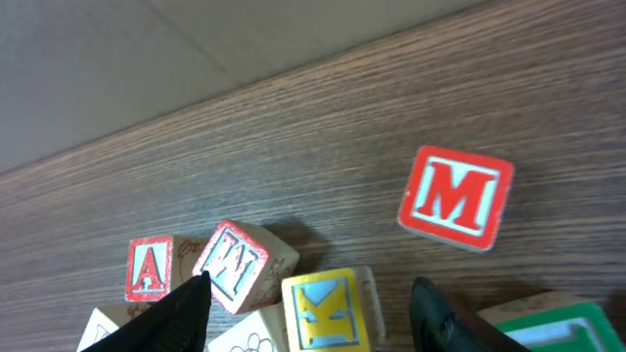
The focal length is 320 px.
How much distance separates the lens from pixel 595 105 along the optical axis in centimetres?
12.8

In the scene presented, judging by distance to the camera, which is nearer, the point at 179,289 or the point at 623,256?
the point at 179,289

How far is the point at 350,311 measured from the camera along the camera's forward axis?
4.48 inches

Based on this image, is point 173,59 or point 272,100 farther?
point 272,100

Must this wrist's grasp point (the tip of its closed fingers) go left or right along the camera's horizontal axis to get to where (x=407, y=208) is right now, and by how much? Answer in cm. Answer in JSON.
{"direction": "right", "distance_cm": 3.6}

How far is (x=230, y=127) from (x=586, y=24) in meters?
0.185

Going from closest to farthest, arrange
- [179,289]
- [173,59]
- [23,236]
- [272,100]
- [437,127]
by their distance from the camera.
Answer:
[179,289] < [437,127] < [173,59] < [272,100] < [23,236]

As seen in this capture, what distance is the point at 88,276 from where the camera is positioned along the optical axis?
0.708 feet

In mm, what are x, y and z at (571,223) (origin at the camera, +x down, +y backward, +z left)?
(19, -120, -100)

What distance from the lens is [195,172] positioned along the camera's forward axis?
0.664 feet

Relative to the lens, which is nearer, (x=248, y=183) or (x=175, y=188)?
(x=248, y=183)

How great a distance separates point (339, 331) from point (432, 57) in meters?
0.135

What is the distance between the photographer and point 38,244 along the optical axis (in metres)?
0.246

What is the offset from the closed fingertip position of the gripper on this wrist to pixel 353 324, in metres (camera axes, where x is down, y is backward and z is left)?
(0.018, -0.018, -0.016)

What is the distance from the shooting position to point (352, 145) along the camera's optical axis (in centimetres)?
16.5

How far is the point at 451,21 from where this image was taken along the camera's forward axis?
0.526 ft

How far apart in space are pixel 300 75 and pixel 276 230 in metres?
0.092

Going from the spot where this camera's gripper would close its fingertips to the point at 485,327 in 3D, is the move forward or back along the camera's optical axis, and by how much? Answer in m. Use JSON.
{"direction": "back", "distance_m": 0.031}

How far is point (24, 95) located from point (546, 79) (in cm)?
27.9

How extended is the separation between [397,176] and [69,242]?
0.784ft

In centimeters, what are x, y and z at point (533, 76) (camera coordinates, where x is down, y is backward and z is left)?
(-4.4, -13.9, -9.9)

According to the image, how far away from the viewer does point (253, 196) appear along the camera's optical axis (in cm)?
18.0

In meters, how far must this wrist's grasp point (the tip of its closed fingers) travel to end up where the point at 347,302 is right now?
0.027

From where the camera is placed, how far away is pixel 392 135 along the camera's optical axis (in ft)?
0.517

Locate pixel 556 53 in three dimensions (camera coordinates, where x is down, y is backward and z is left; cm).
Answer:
(-5.3, -13.8, -10.8)

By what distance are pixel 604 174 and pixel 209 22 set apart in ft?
0.587

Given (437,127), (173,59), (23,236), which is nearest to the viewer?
(437,127)
